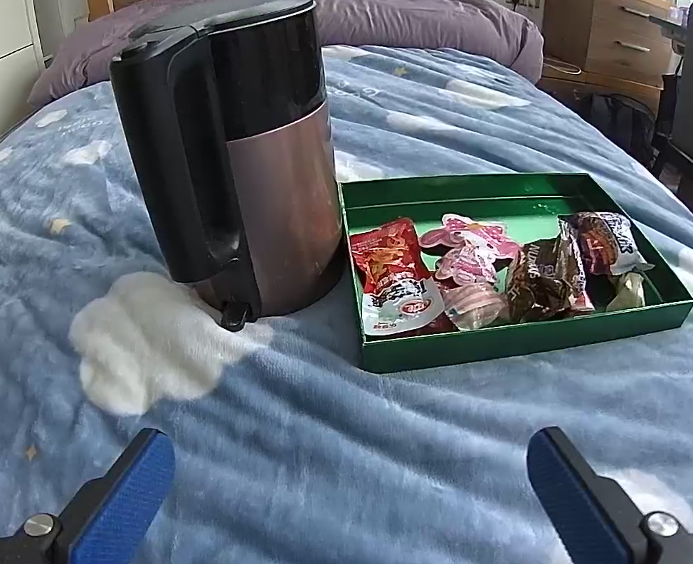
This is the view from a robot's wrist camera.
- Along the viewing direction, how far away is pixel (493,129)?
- Around 61.6 centimetres.
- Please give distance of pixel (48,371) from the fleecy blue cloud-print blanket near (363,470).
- Around 27.1 centimetres.
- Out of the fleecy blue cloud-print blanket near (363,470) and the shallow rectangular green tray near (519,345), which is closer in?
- The fleecy blue cloud-print blanket.
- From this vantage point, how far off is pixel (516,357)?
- Around 30.5 centimetres.
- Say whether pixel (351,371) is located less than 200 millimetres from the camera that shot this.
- No.
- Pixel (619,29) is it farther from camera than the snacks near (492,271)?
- Yes.
